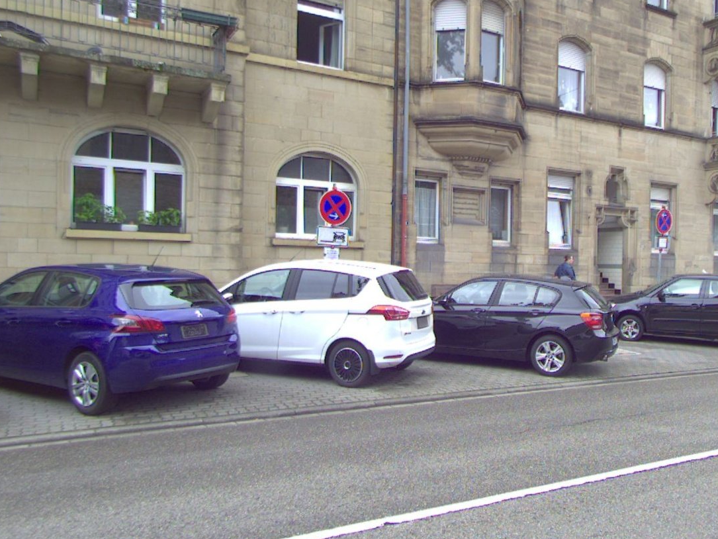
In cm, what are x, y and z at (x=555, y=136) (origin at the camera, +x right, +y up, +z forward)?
(548, 356, 1772)

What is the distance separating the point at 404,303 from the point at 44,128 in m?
7.52

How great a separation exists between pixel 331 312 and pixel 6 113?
716cm

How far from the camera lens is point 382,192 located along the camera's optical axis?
50.6ft

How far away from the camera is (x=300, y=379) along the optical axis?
8683 millimetres

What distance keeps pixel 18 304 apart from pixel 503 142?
38.5 feet

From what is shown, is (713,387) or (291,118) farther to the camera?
(291,118)

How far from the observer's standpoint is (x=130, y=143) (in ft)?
59.9

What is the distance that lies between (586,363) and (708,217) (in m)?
13.5

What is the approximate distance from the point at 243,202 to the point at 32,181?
3.80m

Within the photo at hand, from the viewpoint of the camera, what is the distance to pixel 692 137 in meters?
20.3

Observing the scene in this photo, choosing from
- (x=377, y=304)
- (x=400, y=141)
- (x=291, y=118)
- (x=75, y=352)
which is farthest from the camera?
(x=400, y=141)

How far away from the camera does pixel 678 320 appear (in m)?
13.3

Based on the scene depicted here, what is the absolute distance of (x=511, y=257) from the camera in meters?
17.1

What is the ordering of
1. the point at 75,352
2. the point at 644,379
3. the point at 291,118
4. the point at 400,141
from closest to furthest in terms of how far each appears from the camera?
1. the point at 75,352
2. the point at 644,379
3. the point at 291,118
4. the point at 400,141

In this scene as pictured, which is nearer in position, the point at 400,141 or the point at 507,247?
the point at 400,141

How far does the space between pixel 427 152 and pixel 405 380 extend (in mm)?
8398

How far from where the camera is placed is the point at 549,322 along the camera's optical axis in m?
9.50

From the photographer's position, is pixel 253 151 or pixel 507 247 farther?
pixel 507 247

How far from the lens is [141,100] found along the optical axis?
12.5m

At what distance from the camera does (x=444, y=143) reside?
15753 millimetres

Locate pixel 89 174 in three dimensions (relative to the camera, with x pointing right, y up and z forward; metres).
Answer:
(-7.00, 2.39, 17.82)

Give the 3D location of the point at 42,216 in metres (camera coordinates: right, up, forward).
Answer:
(-5.51, 0.90, 12.03)
